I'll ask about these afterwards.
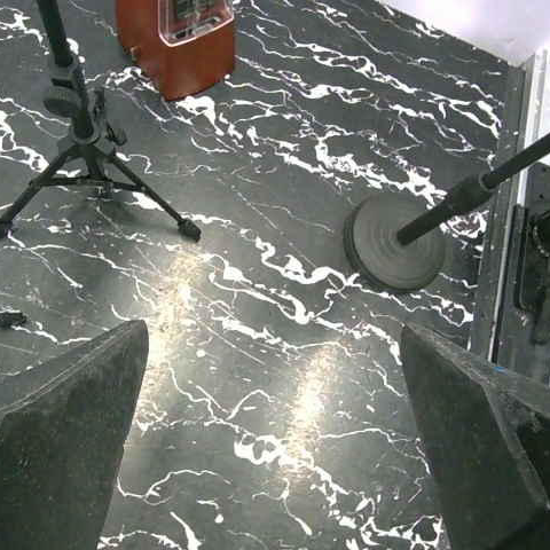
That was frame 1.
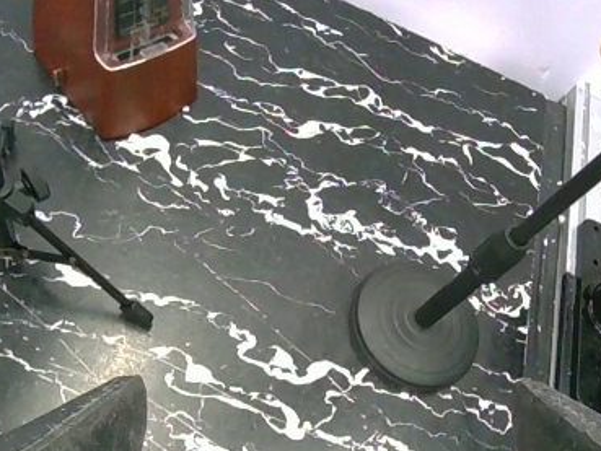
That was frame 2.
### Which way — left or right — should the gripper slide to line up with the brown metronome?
Left.

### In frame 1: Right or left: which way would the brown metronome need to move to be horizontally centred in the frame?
Right.

